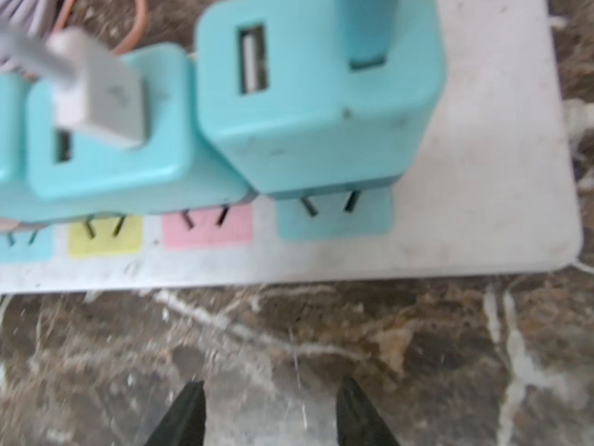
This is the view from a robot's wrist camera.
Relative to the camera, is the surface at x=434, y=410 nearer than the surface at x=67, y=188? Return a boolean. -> False
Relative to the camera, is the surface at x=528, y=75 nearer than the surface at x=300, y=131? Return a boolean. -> False
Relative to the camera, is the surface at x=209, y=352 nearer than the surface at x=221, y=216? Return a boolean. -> False
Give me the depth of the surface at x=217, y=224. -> 10.3 cm.
